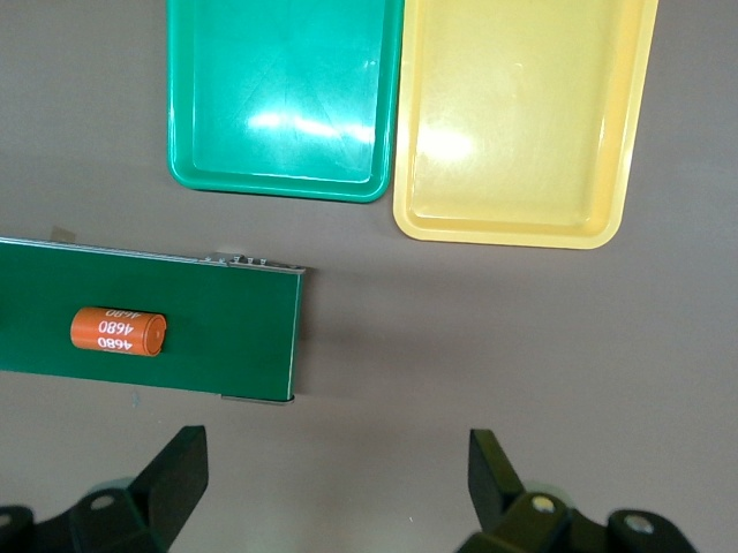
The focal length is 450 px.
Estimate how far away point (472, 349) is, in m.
0.569
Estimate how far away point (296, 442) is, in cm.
59.6
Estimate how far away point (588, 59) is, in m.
0.501
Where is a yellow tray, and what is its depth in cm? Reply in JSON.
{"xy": [521, 92], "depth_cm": 50.8}
